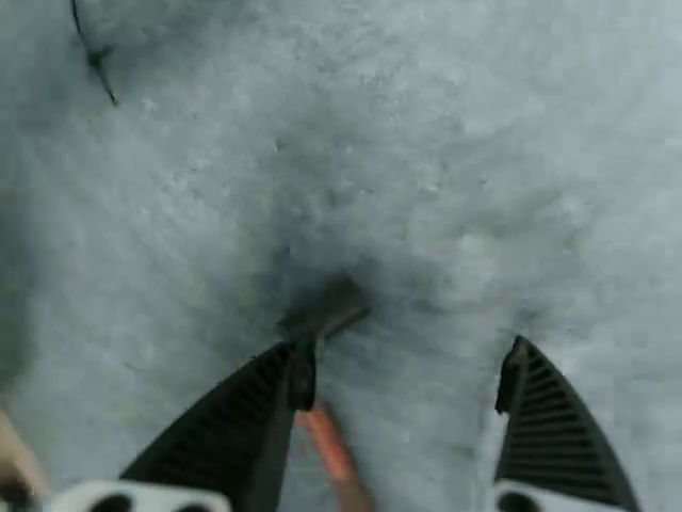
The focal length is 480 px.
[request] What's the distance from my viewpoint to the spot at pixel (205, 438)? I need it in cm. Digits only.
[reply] 8.7
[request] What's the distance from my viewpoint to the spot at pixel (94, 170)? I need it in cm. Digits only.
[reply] 22.5
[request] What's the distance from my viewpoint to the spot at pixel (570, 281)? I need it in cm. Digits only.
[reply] 19.9
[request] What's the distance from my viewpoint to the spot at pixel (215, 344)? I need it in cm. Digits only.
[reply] 19.0
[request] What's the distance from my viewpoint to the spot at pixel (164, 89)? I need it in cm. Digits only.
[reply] 24.5
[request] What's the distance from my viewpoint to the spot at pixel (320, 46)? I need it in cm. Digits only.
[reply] 25.8
